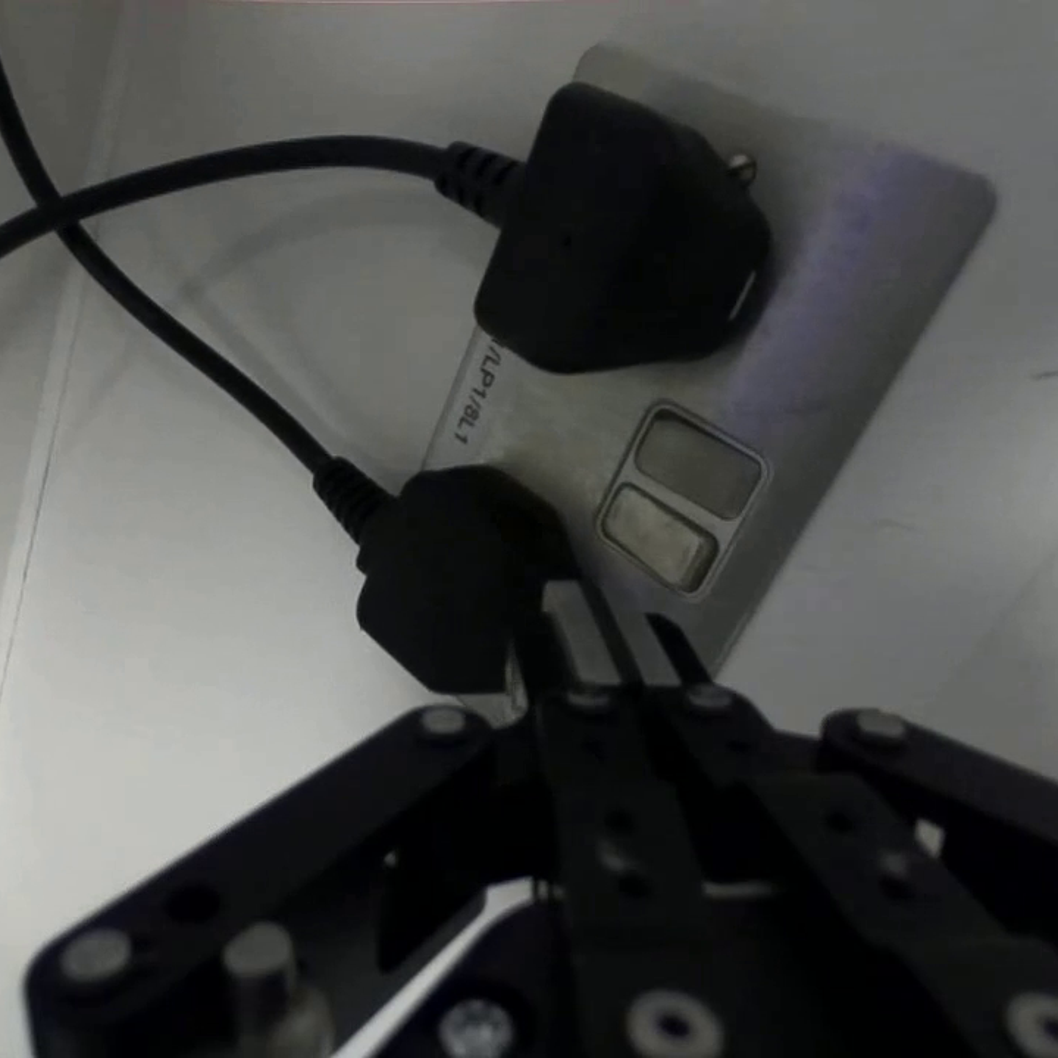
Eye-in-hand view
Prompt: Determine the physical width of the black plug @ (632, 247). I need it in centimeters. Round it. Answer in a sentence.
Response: The breadth of the black plug @ (632, 247) is about 5 centimeters.

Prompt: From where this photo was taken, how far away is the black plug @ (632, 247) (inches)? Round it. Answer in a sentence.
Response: Seen from the camera, the black plug @ (632, 247) lies at a depth of 7 inches.

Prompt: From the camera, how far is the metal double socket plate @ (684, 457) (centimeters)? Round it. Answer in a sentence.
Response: The camera sees the metal double socket plate @ (684, 457) at a depth of 20 centimeters.

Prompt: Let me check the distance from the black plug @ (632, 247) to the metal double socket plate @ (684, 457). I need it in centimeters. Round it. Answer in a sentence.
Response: A straight line from the black plug @ (632, 247) to the metal double socket plate @ (684, 457) would be 5 centimeters long.

